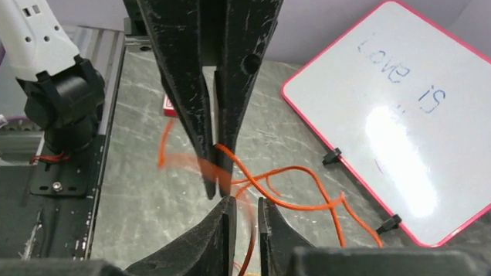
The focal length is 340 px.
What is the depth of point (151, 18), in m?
0.118
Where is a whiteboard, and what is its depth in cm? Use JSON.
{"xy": [445, 132], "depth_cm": 54.9}
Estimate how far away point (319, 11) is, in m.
0.707
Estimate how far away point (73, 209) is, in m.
0.454
